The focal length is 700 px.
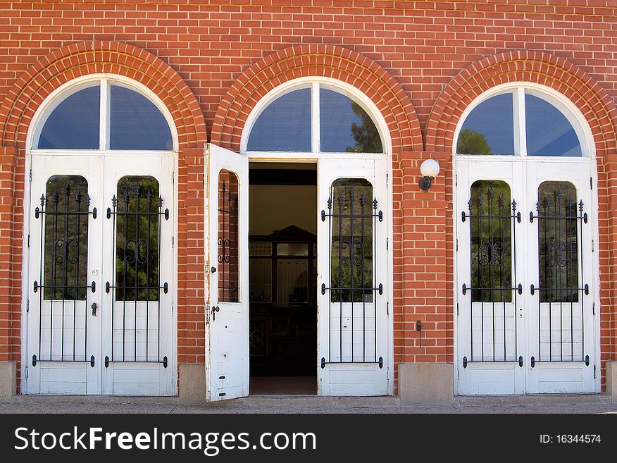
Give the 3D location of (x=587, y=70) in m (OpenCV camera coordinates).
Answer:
(3.19, -1.84, 7.93)

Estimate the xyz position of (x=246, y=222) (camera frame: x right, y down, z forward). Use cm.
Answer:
(-66, -10, 749)

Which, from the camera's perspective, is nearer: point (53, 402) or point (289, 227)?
point (53, 402)

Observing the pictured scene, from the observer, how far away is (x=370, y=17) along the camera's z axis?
776 centimetres

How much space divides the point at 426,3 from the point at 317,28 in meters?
1.27

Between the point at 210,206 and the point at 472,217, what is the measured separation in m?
2.95

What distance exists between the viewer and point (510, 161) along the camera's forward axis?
786 cm

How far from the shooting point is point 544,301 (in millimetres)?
7794

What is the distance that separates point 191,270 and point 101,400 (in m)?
1.66

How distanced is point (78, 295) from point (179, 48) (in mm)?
2908

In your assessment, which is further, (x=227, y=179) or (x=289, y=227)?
(x=289, y=227)

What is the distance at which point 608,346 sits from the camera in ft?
25.5

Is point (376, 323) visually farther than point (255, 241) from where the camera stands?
No

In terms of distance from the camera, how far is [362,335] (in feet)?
25.0

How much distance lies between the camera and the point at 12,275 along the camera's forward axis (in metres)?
7.43

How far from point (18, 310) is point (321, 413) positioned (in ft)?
11.2

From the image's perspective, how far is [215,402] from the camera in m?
7.34

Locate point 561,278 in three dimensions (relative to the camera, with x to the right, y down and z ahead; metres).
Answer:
(2.86, 0.52, 7.84)

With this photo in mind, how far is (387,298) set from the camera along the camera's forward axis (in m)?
7.63

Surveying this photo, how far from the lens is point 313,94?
25.6 ft

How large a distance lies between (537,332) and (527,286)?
0.53 meters
